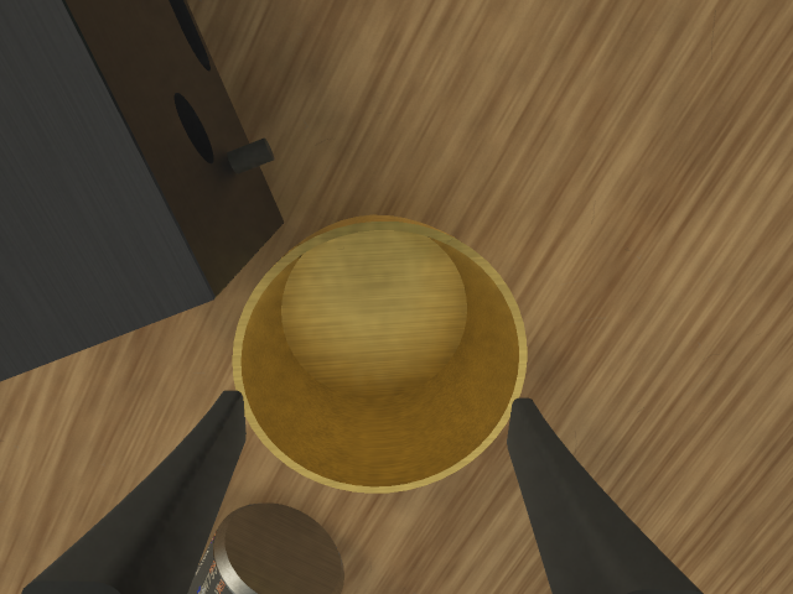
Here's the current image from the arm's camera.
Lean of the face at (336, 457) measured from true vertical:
4°
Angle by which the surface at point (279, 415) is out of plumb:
4°
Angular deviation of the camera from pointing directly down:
17°
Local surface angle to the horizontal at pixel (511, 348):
87°
